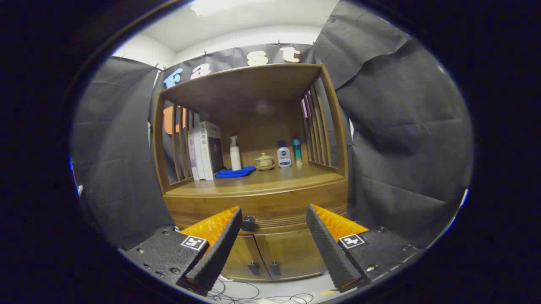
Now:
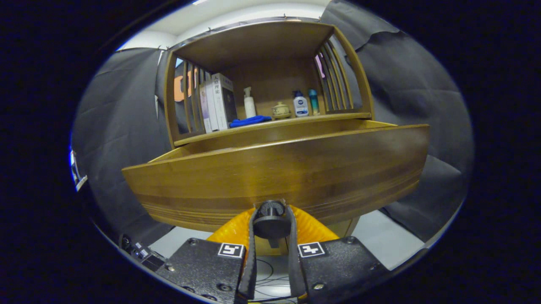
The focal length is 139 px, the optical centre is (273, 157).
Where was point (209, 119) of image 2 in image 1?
[196, 168]
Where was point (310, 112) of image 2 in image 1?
[293, 162]
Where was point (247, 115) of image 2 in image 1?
[233, 165]
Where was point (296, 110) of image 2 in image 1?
[279, 161]
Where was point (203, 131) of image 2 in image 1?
[191, 179]
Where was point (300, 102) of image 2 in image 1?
[283, 153]
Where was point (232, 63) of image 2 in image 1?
[220, 107]
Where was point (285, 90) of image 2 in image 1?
[269, 140]
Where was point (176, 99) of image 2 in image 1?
[167, 131]
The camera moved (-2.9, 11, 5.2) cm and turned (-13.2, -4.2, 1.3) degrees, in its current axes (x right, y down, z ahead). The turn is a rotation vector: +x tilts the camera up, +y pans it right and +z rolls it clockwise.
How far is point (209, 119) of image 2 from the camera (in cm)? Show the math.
Match in image 1: (196, 168)
Lens distortion: too large to triangulate
Estimated depth ≈ 48.5 cm
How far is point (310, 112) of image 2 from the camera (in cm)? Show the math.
Match in image 1: (293, 162)
Lens distortion: too large to triangulate
Estimated depth ≈ 61.5 cm
